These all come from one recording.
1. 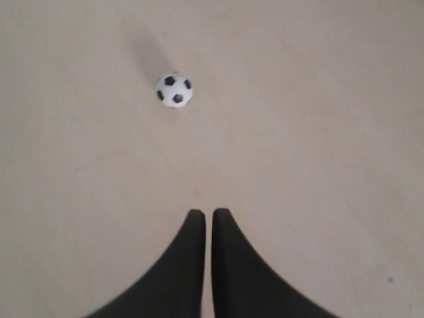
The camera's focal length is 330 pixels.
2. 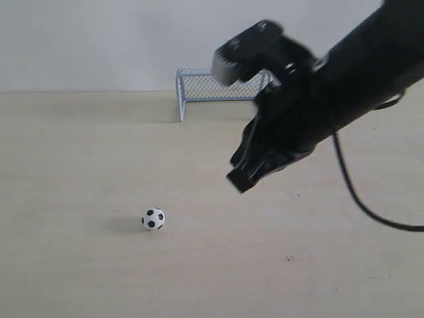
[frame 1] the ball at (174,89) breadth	3.5 centimetres.
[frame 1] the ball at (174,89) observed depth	29.9 centimetres.
